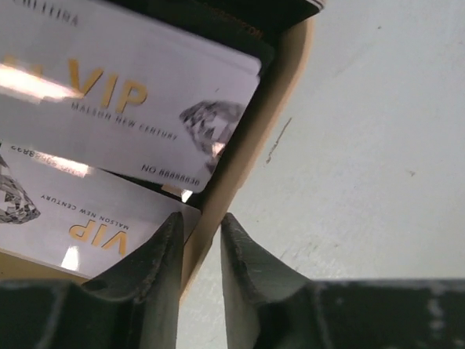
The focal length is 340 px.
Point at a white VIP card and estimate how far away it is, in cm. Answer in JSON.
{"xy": [114, 92], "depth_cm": 11.7}
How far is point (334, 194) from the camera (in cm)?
18.6
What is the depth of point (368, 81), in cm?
16.9
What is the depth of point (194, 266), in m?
0.139
